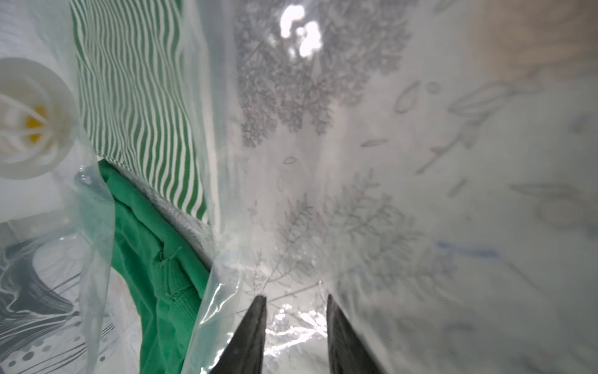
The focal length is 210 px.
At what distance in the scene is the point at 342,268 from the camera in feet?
0.298

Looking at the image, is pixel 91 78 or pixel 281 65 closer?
pixel 281 65

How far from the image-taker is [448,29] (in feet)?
0.178

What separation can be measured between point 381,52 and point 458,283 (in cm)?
7.1

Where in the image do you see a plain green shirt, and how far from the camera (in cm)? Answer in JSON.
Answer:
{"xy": [154, 259], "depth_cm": 19.0}

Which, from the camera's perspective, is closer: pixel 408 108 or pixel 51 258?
pixel 408 108

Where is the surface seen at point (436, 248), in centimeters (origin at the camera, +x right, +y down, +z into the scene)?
(4.5, 1.9, 6.7)

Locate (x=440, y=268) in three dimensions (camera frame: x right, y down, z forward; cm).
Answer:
(4.7, 2.5, 6.8)

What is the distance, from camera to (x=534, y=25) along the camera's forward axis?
46 mm

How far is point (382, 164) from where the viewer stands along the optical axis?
7.1 cm

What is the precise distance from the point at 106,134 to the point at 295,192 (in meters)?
0.256

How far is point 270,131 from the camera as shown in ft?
0.318

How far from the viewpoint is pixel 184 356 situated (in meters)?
0.173

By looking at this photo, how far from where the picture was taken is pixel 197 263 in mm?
172

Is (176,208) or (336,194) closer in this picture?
(336,194)

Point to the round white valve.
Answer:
[28, 119]

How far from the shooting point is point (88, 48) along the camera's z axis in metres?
0.204

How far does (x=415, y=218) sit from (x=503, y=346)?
0.042 meters

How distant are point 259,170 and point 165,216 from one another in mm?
142
